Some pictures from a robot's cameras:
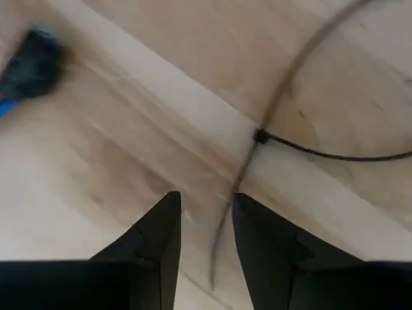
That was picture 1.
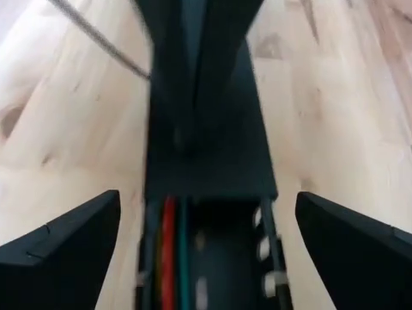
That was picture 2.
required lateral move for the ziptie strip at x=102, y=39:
left
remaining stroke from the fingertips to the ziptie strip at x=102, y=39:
0.15 m
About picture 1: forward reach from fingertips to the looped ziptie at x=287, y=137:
0.01 m
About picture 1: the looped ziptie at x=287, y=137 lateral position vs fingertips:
right: 0.03 m
